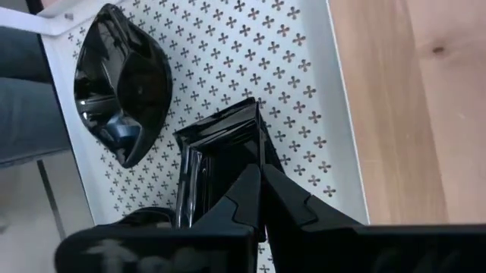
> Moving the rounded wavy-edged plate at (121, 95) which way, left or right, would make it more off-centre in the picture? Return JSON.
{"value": "left"}
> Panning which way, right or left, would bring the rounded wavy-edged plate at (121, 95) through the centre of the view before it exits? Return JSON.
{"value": "left"}
